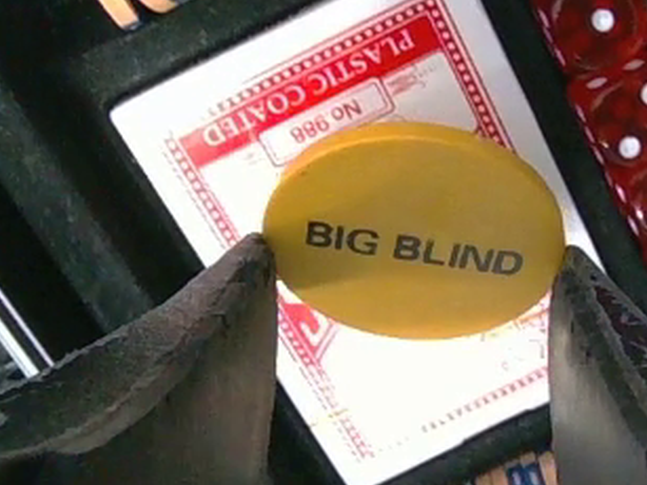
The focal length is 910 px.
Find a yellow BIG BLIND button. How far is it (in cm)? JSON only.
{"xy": [414, 237], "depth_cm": 14.3}
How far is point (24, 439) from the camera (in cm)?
7.0
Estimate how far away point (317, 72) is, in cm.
15.6
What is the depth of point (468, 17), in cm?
15.7
